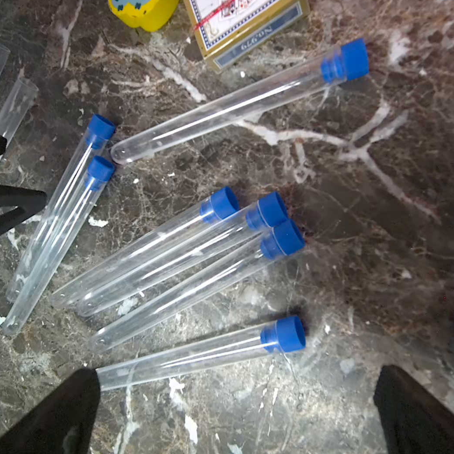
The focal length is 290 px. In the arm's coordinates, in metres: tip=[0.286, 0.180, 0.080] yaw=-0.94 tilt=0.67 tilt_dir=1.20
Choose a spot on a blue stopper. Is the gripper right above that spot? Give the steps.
Blue stopper: pixel (281, 337)
Spot straight below the gripper: (278, 335)
Gap right in the image ≈ 0.002 m
Gap up in the image ≈ -0.001 m
Image right, in the arm's axes = (cos(yaw), sin(yaw)) = (cos(-0.94), sin(-0.94)) = (0.590, -0.808)
Image up, in the arm's axes = (-sin(yaw), cos(yaw)) = (0.808, 0.590)
Move = gap right × image right + gap up × image up = 0.002 × (0.590, -0.808) + (-0.001) × (0.808, 0.590) = (0.000, -0.002) m
New position = tip + move = (0.286, 0.180) + (0.000, -0.002) = (0.286, 0.178) m
Length of the move = √(0.000² + (-0.002)²) = 0.002 m
Lined up (within 0.02 m)? 0.002 < 0.02, so yes
